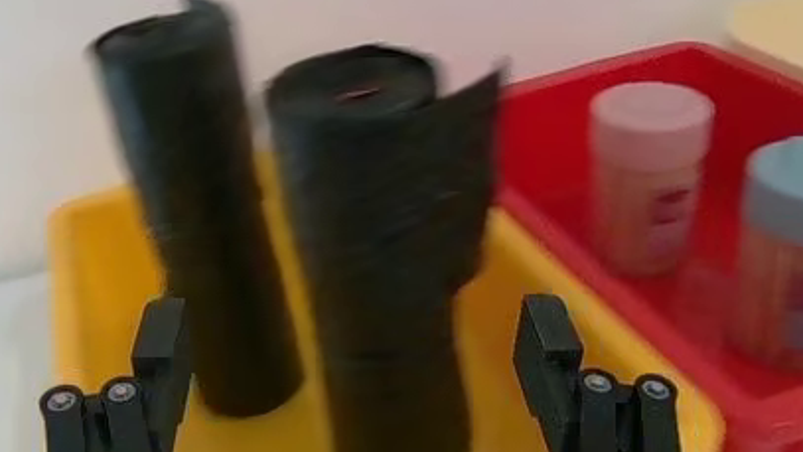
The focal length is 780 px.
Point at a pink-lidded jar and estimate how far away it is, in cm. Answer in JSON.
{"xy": [652, 127], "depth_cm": 33.3}
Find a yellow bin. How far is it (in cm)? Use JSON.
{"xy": [103, 261], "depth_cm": 37.6}
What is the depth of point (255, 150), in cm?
27.8
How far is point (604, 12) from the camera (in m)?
0.500
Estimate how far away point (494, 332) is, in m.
0.327
